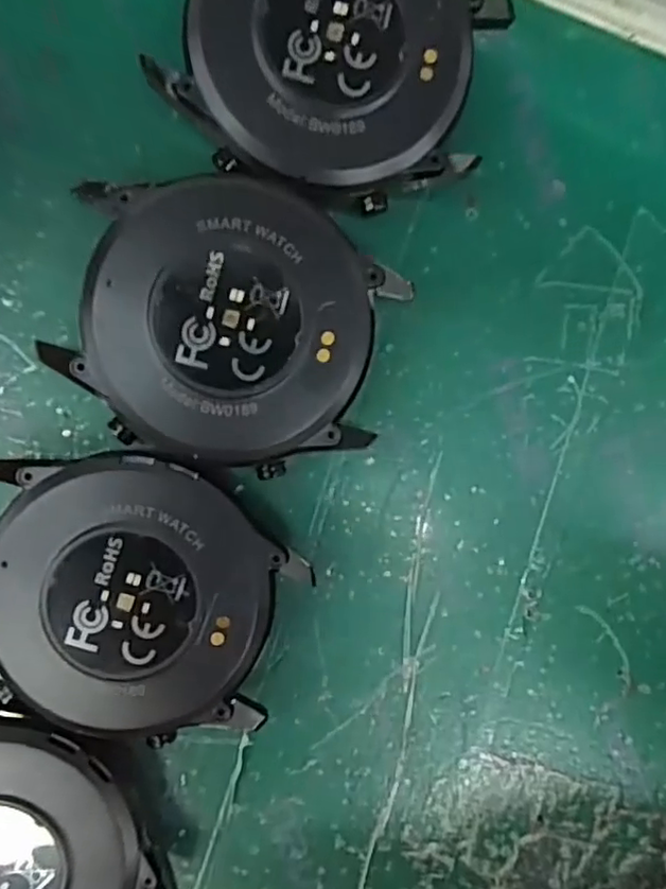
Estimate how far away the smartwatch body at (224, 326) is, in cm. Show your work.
Endpoints: (37, 349), (374, 434)
Physical size ≈ 5.6 cm
Size in the image = sqrt((374 - 37)^2 + (434 - 349)^2) = 348 px
Focal length ≈ 650 px
Distance = focal length * physical size / size in the image = 650 * 5.6 / 348 = 10.5 cm
